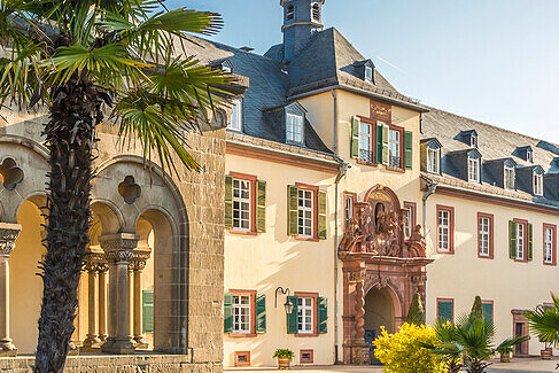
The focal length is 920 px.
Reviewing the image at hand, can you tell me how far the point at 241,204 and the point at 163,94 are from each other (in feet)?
74.6

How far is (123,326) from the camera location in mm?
12627

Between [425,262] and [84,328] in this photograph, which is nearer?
[84,328]

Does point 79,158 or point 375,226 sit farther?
point 375,226

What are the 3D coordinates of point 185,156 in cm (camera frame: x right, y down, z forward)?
(-63, -20, 607)

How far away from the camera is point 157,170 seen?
42.5ft

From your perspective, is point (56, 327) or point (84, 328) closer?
point (56, 327)

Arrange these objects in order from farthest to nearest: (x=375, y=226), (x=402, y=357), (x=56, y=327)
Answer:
(x=375, y=226) > (x=402, y=357) > (x=56, y=327)

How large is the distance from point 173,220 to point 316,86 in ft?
67.4

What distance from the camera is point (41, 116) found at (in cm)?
1150

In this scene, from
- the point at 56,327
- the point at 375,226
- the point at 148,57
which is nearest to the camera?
the point at 56,327

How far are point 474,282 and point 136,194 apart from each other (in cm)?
2839

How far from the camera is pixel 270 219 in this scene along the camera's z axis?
29759 mm

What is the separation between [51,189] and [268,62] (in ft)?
101

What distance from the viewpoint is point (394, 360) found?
1555cm

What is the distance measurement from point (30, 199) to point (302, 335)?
2013 centimetres

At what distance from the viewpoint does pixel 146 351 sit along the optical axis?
13.1 metres

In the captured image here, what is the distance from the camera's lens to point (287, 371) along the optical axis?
28099 millimetres

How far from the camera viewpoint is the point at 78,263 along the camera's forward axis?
5.27 meters

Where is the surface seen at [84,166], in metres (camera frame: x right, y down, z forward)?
(-1.16, -0.12, 5.38)

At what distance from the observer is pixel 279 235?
30.2 meters

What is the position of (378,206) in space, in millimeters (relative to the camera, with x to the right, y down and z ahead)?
(3579, 731, 34301)

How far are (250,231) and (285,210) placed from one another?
76.2 inches
